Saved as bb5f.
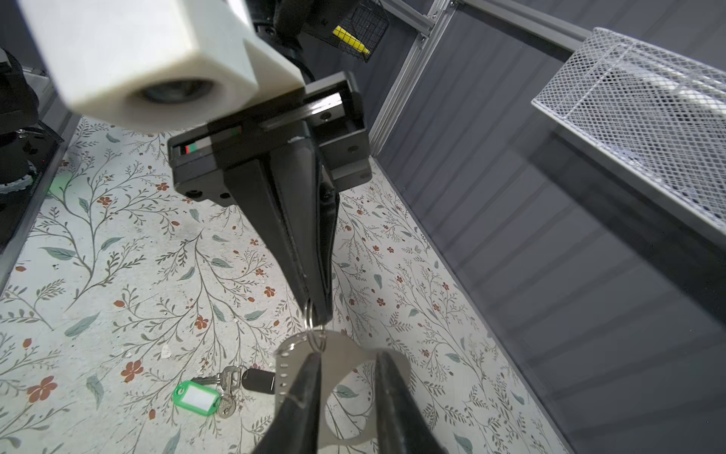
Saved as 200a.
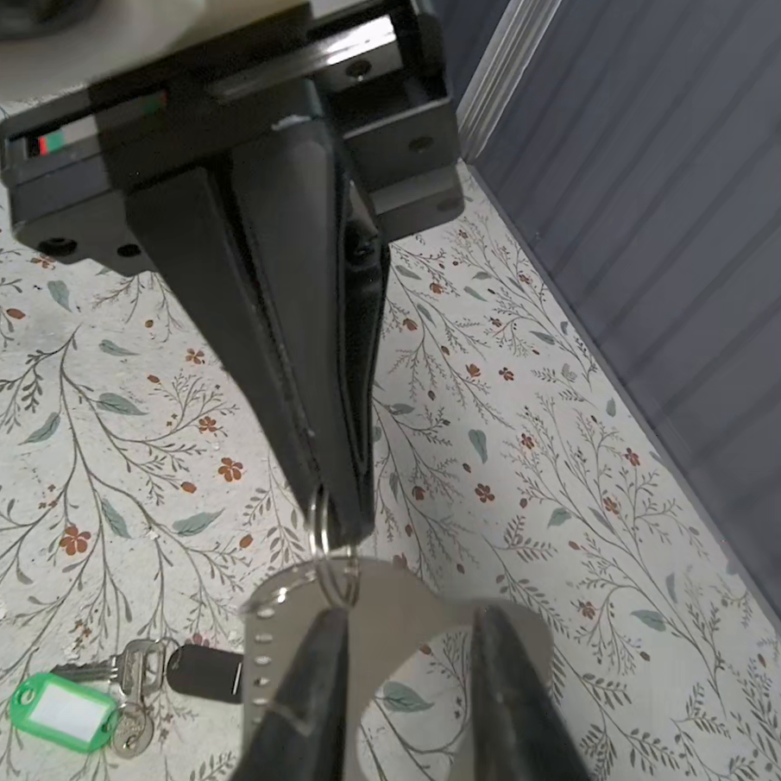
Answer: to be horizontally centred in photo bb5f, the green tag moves right.
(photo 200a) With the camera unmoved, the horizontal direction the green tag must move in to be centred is right.
